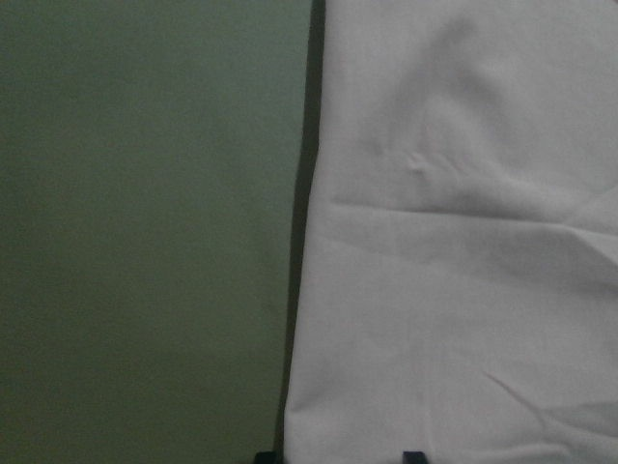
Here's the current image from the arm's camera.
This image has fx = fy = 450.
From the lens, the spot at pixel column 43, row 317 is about fourteen centimetres away.
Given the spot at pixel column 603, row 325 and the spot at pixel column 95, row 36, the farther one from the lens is the spot at pixel column 603, row 325.
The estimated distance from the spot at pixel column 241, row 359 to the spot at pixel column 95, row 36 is twelve centimetres.
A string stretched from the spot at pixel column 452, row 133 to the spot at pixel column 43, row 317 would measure sixteen centimetres.
